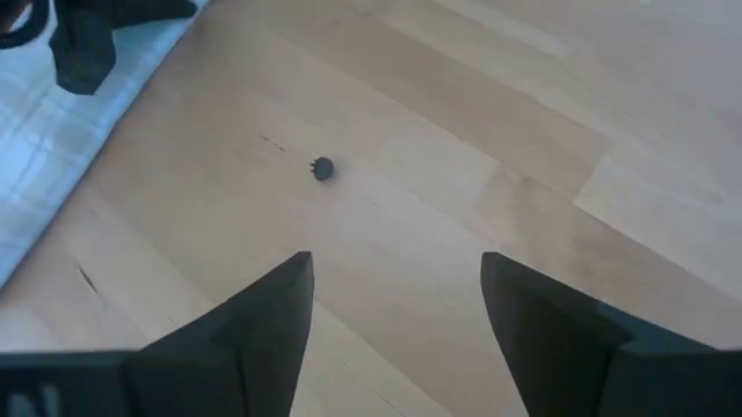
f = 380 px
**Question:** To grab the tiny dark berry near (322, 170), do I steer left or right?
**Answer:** Left

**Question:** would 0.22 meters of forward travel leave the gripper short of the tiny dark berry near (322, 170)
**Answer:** No

